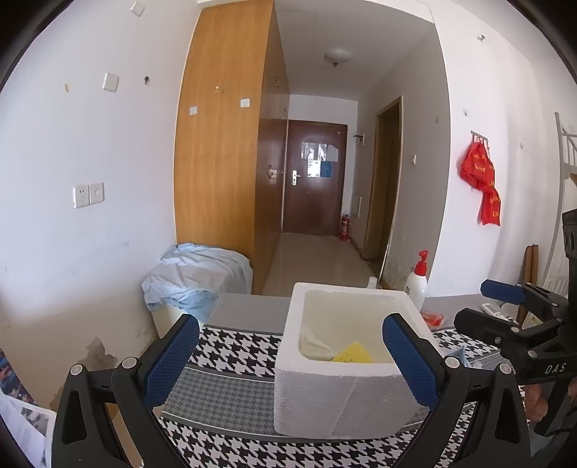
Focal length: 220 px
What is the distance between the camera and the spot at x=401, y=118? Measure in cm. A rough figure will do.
About 172 centimetres
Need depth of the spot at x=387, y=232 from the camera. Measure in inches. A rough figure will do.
About 92 inches
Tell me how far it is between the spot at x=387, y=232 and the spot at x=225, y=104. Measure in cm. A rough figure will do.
About 205 centimetres
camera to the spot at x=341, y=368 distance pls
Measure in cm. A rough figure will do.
About 18 centimetres
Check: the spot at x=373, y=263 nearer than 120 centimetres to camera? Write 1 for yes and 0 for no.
0
